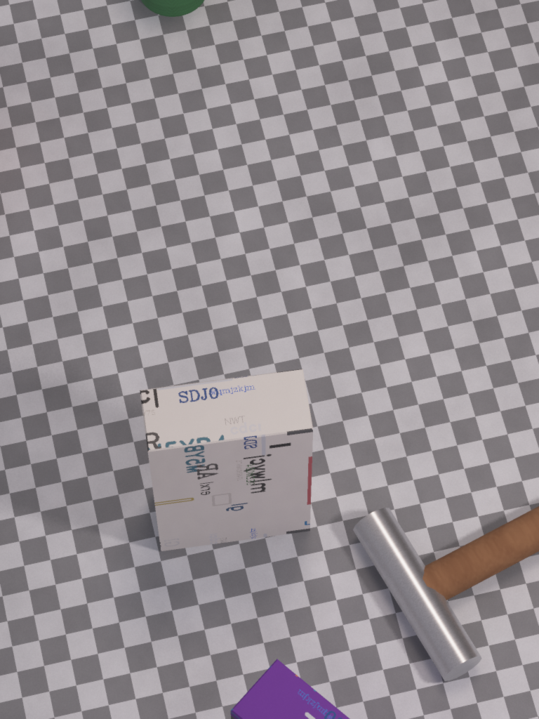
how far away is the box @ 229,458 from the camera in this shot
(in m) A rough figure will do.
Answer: I'd say 1.3 metres.
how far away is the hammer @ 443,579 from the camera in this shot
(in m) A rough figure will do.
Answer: I'd say 1.4 metres.
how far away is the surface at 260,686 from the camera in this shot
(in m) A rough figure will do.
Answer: I'd say 1.2 metres.
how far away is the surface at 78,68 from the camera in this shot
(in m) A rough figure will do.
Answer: I'd say 1.6 metres.
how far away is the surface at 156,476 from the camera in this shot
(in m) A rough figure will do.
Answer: I'd say 1.3 metres.
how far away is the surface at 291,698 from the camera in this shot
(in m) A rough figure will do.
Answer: I'd say 1.2 metres.
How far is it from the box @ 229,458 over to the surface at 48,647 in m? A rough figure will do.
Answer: That's roughly 0.2 metres.
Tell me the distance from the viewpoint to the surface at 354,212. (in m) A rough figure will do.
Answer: About 1.5 metres.
